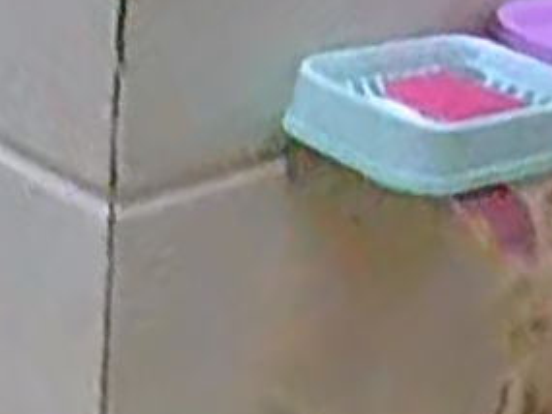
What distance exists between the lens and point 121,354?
2.093 feet

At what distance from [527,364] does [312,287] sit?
10.9cm

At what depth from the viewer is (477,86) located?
649 millimetres

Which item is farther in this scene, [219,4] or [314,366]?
[314,366]

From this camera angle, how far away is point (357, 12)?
68.5 centimetres

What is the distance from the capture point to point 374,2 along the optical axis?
2.259 feet

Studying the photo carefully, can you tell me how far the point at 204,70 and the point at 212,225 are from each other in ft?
0.264

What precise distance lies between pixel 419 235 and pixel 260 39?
118 millimetres

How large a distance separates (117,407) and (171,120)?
0.445 feet

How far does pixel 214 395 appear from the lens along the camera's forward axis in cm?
67.9

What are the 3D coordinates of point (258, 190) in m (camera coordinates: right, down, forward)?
(-0.007, -0.007, 0.609)

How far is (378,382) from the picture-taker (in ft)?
2.336

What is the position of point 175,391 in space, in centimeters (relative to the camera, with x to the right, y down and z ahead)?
(-4.7, 8.7, 67.0)

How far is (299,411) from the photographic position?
0.700m

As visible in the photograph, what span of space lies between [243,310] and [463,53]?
15.4 cm

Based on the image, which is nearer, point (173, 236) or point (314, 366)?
point (173, 236)

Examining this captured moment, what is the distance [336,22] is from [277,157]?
0.356 ft

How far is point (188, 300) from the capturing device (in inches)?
25.00

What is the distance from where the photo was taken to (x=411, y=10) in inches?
27.79

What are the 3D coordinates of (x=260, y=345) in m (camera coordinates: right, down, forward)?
(-0.007, 0.065, 0.672)

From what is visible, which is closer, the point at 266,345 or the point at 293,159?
the point at 293,159
